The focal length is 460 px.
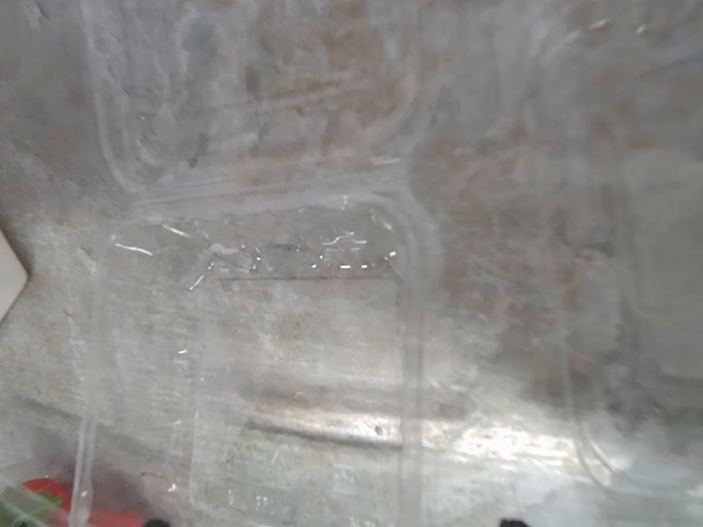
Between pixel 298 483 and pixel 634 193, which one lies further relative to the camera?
pixel 298 483

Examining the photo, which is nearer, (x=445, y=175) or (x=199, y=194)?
(x=445, y=175)

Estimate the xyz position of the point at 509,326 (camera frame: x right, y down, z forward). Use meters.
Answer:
(0.042, 0.016, 0.123)

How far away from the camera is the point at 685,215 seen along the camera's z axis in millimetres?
104

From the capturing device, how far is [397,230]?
131 millimetres

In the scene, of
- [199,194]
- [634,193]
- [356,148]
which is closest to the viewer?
[634,193]

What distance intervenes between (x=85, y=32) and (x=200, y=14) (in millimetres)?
50

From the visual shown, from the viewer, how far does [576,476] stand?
0.404 ft

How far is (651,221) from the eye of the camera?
10.7 centimetres

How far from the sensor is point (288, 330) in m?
0.151

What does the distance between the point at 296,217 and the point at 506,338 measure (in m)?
0.069

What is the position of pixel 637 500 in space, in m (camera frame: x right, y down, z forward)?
(0.074, 0.057, 0.118)

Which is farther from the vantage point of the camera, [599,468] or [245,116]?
[245,116]

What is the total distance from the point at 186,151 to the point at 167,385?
84 mm

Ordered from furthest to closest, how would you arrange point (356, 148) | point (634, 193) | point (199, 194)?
point (199, 194)
point (356, 148)
point (634, 193)

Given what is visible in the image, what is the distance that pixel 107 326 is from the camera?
18.5 centimetres

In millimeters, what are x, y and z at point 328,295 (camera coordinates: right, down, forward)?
(-8, 9, 143)

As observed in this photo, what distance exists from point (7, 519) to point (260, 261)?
0.145 m

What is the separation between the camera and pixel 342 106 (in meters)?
0.131

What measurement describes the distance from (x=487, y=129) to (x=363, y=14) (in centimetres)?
4.3

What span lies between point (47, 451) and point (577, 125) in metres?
0.255

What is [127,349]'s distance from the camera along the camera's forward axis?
0.182 m

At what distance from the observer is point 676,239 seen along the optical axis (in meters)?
0.106
